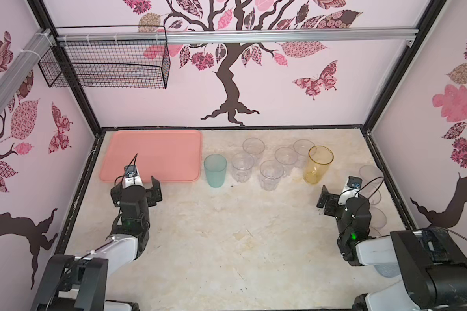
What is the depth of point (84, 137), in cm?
117.7
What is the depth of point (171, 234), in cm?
93.2
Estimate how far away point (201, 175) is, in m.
1.070
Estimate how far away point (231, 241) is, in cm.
91.9
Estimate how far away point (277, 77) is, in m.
1.106
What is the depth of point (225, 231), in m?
0.942
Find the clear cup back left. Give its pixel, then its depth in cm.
(252, 147), 111.1 cm
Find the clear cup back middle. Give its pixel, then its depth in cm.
(287, 156), 108.3 cm
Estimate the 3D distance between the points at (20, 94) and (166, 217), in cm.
56.5
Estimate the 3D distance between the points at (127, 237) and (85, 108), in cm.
70.4
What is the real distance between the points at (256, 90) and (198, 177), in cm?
42.1
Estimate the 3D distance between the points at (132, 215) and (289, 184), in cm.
60.1
